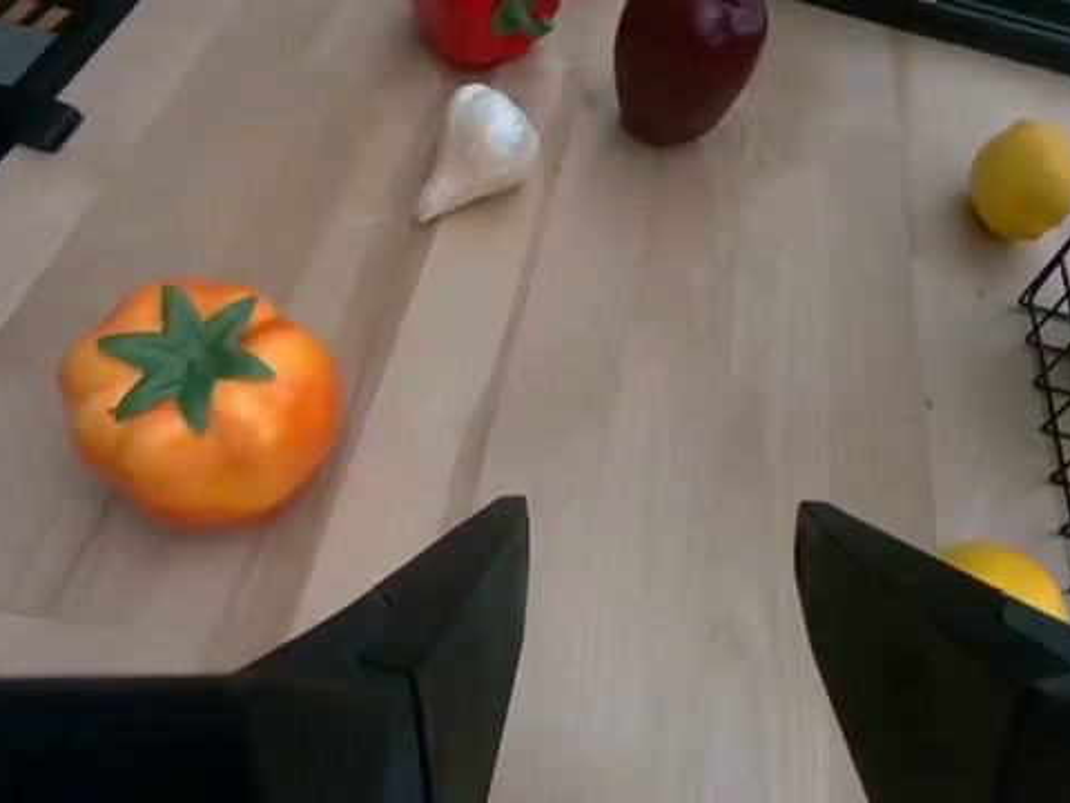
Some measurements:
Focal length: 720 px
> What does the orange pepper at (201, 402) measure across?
2.9 in
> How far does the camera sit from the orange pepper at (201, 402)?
8.2 in
